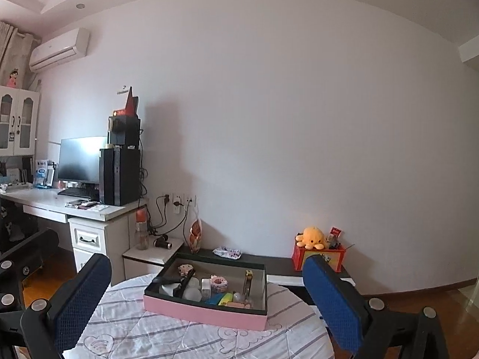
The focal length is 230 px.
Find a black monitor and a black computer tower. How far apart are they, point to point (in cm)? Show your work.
Black monitor: at (80, 154), depth ≈ 163.1 cm
Black computer tower: at (119, 164), depth ≈ 135.5 cm
Difference across the image ≈ 48.7 cm
Depth difference = 163.1 - 135.5 = 27.6 cm
Distance = √(difference across the image² + depth difference²) = √(48.7² + 27.6²) = 56.0 cm
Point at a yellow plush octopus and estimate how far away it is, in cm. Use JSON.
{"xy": [312, 239], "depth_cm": 129.0}
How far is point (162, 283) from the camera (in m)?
0.518
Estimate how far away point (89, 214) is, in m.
1.213
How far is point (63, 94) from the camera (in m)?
1.822
